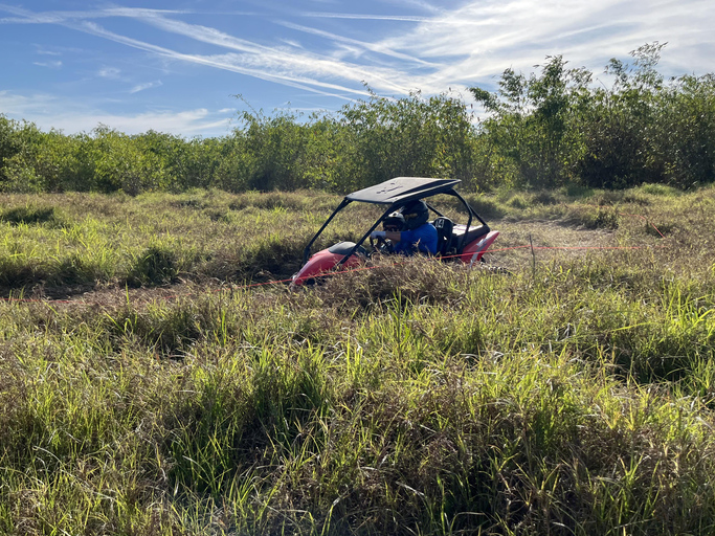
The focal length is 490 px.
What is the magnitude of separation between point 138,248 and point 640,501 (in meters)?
6.13

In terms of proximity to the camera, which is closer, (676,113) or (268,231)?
(268,231)

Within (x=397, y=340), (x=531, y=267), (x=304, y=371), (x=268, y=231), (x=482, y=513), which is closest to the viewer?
(x=482, y=513)

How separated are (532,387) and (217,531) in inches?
58.2

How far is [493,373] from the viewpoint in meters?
2.36

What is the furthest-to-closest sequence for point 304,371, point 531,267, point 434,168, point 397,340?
point 434,168
point 531,267
point 397,340
point 304,371

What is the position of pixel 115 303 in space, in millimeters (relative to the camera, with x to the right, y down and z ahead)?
(-1947, 282, 3916)

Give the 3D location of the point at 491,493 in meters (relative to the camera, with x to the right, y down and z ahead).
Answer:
(0.54, 0.91, 1.99)

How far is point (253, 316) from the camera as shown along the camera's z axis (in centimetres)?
366

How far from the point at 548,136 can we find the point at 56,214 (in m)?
13.3

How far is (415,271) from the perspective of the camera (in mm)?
4376

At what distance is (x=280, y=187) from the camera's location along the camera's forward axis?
58.0 feet

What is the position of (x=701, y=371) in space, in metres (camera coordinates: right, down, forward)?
(1.96, 0.59, 2.83)

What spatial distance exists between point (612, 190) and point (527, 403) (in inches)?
609

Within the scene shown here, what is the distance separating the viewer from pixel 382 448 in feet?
6.82

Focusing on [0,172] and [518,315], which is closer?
[518,315]

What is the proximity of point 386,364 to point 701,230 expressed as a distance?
21.4ft

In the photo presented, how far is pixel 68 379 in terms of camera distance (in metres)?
2.58

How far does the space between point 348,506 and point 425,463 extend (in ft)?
1.16

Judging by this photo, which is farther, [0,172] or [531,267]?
[0,172]

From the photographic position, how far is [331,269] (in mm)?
5028

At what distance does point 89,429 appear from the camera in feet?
7.44

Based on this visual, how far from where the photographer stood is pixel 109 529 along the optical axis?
5.81 feet
